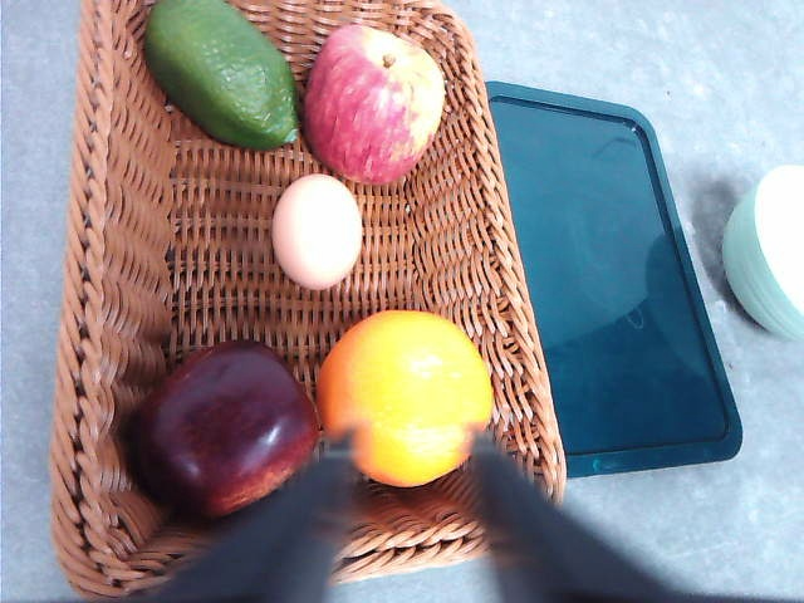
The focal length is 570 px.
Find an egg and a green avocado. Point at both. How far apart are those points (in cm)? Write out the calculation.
Egg: at (317, 229), depth ≈ 26.5 cm
Green avocado: at (219, 69), depth ≈ 26.5 cm
Gap across the image ≈ 8.6 cm
Depth gap = 26.5 - 26.5 = 0.0 cm
Total distance = sqrt(gap across the image^2 + depth gap^2) = sqrt(8.6^2 + 0.0^2) = 8.6 cm
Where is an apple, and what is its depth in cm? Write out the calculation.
Location: (374, 87)
Opposite edges: (340, 173), (401, 39)
Apparent size = sqrt((401 - 340)^2 + (173 - 39)^2) = 147 px
Actual size ≈ 7.4 cm
Depth = focal length * actual size / apparent size = 570 * 7.4 / 147 = 28.7 cm
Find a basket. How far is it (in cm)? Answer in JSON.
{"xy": [171, 273], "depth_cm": 27.2}
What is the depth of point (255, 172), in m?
0.308
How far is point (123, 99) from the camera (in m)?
0.251
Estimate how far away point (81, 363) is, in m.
0.199
